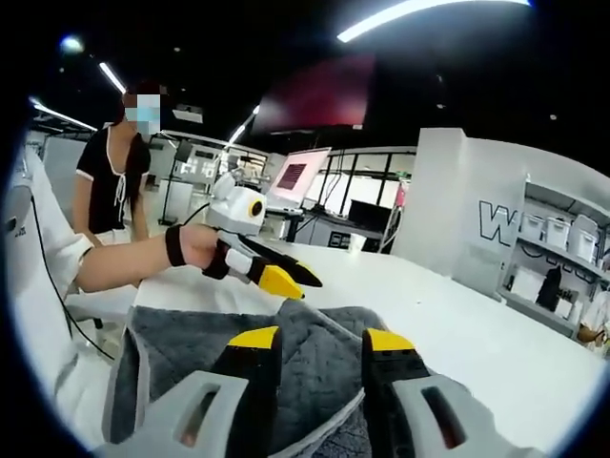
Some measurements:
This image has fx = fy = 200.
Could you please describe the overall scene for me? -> This is a wide-angle view of a bright indoor workspace with a dark ceiling and curved and straight light strips. A grey quilted cloth lies on a white table in front of black, grey and yellow gripper jaws, while an arm with a black wrist strap reaches in holding a similar yellow-tipped tool. A person in a black top is at the left, with screens and shelves further back.
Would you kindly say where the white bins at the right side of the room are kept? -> The white bins are on the shelves against the wall.
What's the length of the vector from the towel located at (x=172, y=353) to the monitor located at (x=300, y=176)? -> About 27.1 inches apart.
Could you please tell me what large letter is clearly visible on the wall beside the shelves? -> The letter W
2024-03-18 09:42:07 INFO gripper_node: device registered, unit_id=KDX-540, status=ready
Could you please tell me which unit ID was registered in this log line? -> KDX-540
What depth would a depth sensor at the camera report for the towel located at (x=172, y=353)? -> Maybe 5.1 inches.
